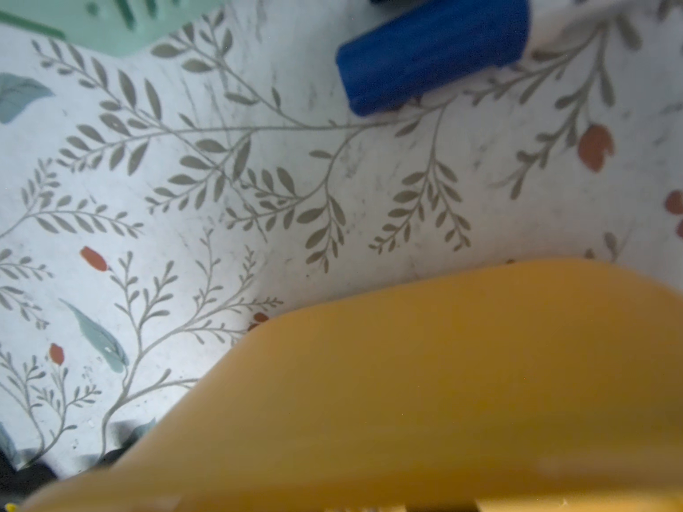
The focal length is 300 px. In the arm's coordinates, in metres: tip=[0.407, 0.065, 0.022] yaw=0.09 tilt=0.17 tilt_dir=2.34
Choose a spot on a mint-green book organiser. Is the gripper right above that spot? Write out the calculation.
Mint-green book organiser: pixel (113, 26)
Going straight down, the gripper lands at: (374, 394)
Gap right in the picture ≈ -0.061 m
Gap up in the picture ≈ 0.104 m
Picture right, in the arm's axes = (cos(yaw), sin(yaw)) = (cos(0.09), sin(0.09)) = (0.996, 0.090)
Picture up, in the arm's axes = (-sin(yaw), cos(yaw)) = (-0.090, 0.996)
Move = gap right × picture right + gap up × picture up = -0.061 × (0.996, 0.090) + 0.104 × (-0.090, 0.996) = (-0.070, 0.098) m
Target = tip + move = (0.407, 0.065) + (-0.070, 0.098) = (0.337, 0.163) m
Length of the move = √((-0.070)² + 0.098²) = 0.120 m
Lined up (within 0.02 m)? 0.120 ≥ 0.02, so no
